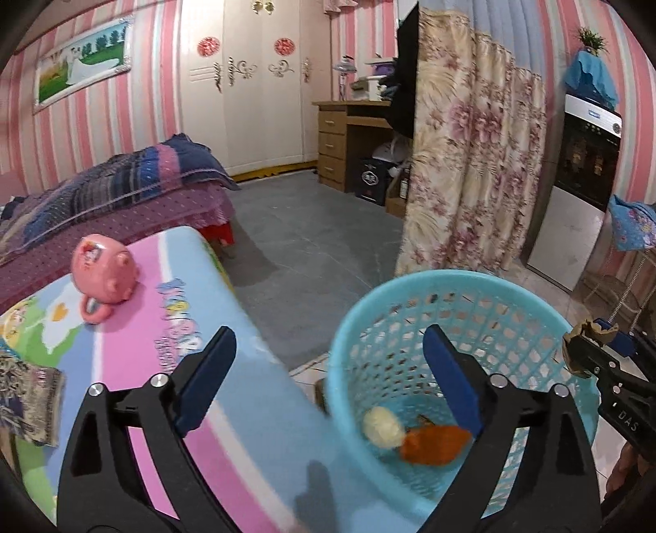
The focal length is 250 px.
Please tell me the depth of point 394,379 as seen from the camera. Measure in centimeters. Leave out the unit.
30.6
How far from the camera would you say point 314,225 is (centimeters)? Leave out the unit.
150.0
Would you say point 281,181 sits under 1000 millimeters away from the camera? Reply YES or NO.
NO.
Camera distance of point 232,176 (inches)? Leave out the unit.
87.4
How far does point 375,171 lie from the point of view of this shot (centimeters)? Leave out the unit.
171.3
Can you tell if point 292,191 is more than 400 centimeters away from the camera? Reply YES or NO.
NO.
